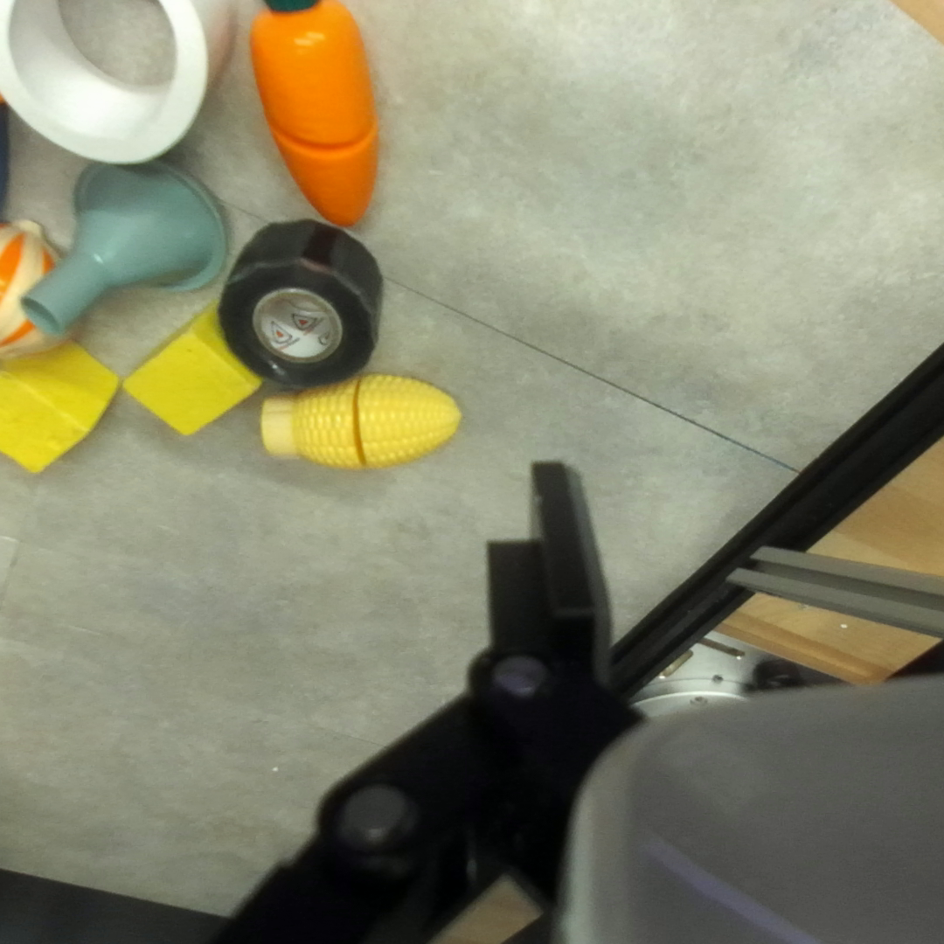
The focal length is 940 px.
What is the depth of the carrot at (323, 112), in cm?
28.5
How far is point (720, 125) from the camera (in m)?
0.315
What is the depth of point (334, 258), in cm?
32.7
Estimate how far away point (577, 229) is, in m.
0.343
